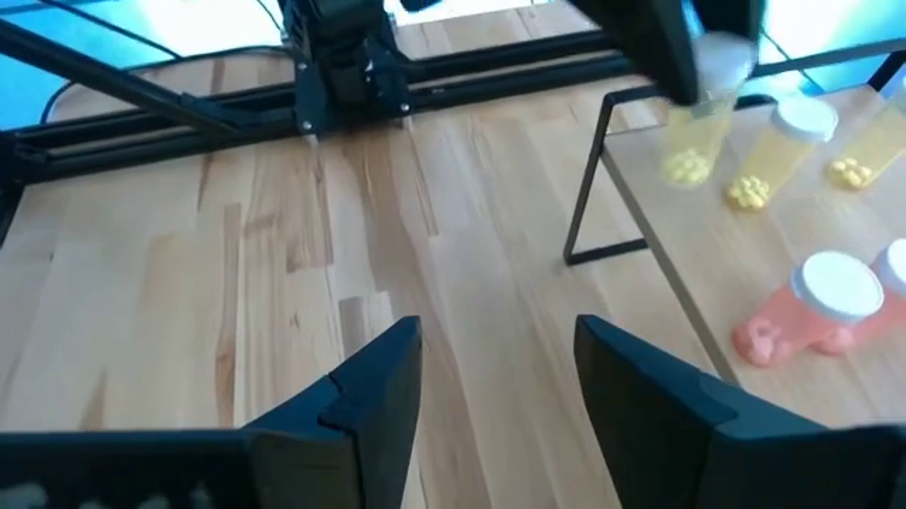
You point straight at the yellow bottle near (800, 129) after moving 15 cm to the right and 4 cm up.
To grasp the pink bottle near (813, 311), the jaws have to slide right.
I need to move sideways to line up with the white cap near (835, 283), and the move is 12 cm to the right.
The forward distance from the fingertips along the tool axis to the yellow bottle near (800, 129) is 13 cm.
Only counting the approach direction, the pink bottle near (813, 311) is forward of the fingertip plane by 6 cm.
